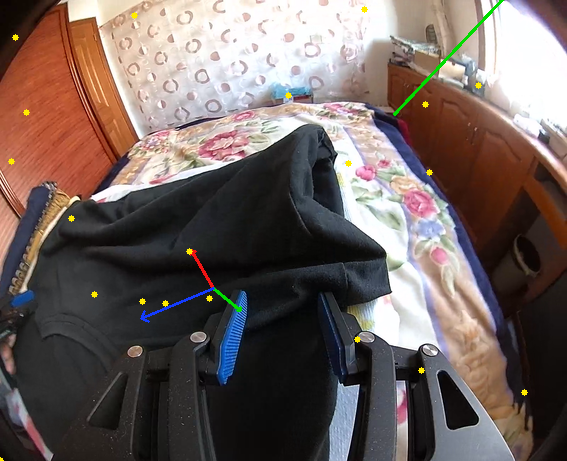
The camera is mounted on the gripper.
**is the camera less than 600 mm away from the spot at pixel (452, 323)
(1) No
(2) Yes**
(2) Yes

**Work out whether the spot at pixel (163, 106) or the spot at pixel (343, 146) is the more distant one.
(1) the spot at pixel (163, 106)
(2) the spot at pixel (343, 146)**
(1) the spot at pixel (163, 106)

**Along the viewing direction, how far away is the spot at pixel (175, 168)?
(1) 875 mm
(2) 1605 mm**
(1) 875 mm

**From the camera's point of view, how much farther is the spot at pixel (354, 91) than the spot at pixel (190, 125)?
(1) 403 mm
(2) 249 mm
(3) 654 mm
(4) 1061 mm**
(2) 249 mm

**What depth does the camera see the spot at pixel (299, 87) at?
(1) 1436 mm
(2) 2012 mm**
(1) 1436 mm

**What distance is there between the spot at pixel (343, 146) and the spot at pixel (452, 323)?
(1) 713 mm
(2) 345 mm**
(1) 713 mm

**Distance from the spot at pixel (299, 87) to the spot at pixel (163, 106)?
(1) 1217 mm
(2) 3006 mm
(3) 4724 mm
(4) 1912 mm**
(1) 1217 mm

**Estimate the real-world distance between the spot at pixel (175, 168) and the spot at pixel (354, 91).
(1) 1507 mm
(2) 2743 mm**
(1) 1507 mm

